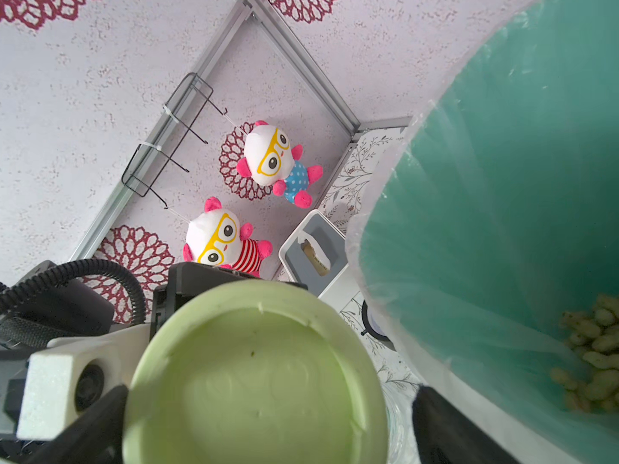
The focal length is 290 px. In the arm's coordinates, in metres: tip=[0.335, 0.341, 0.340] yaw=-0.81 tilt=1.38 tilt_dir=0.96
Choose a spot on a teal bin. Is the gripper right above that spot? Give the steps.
Teal bin: at (511, 211)
Going straight down, the gripper lands at: (275, 404)
Gap right in the image ≈ 0.103 m
Gap up in the image ≈ 0.145 m
Image right, in the arm's axes = (cos(yaw), sin(yaw)) = (cos(-0.81), sin(-0.81)) = (0.689, -0.724)
Image up, in the arm's axes = (-sin(yaw), cos(yaw)) = (0.724, 0.689)
Move = gap right * image right + gap up * image up = 0.103 * (0.689, -0.724) + 0.145 * (0.724, 0.689) = (0.176, 0.025) m
Target = tip + move = (0.335, 0.341) + (0.176, 0.025) = (0.511, 0.366) m
Distance to move = sqrt(0.176^2 + 0.025^2) = 0.178 m
Lined up (within 0.02 m)? 0.178 >= 0.02, so no
